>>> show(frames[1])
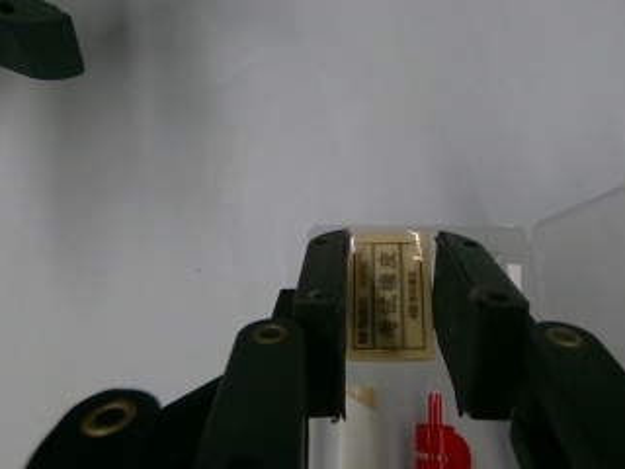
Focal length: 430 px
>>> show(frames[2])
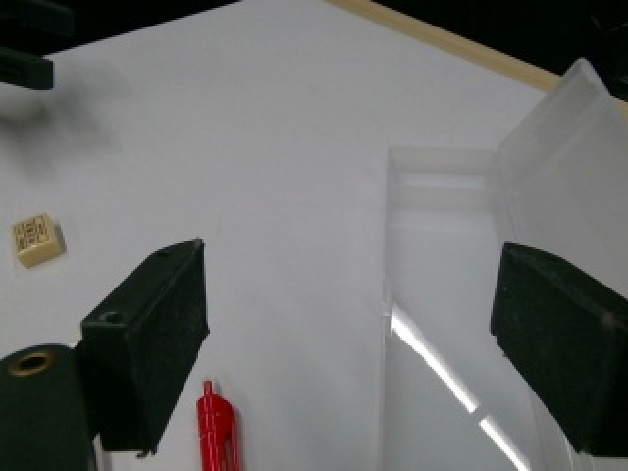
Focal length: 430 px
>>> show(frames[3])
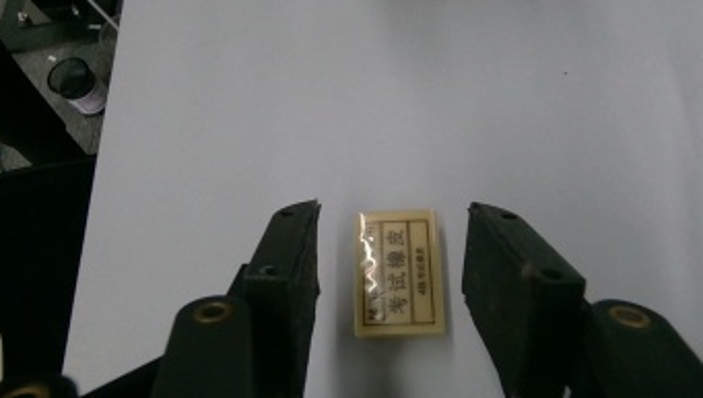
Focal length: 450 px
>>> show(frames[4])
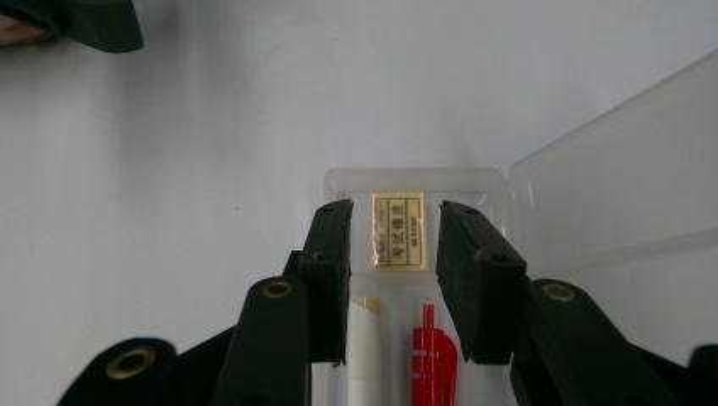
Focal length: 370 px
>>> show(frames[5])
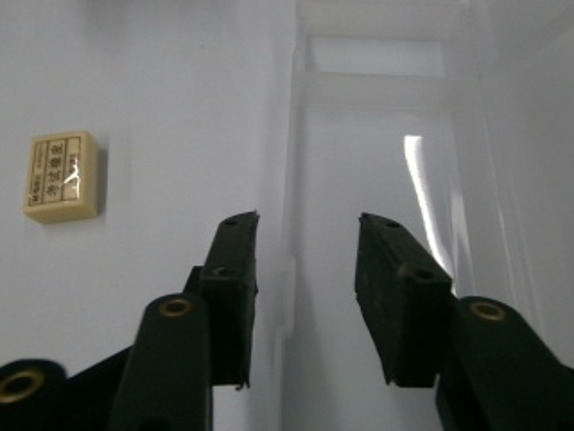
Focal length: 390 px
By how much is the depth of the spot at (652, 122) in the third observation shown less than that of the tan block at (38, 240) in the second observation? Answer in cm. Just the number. 12.5
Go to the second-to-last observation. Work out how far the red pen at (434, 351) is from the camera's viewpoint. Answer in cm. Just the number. 13.2
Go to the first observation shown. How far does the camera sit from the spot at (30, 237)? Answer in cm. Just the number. 17.6
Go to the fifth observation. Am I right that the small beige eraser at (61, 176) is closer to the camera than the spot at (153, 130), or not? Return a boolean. true
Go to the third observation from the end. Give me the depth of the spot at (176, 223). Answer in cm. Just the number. 14.3
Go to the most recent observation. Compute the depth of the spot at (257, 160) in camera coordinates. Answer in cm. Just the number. 15.9
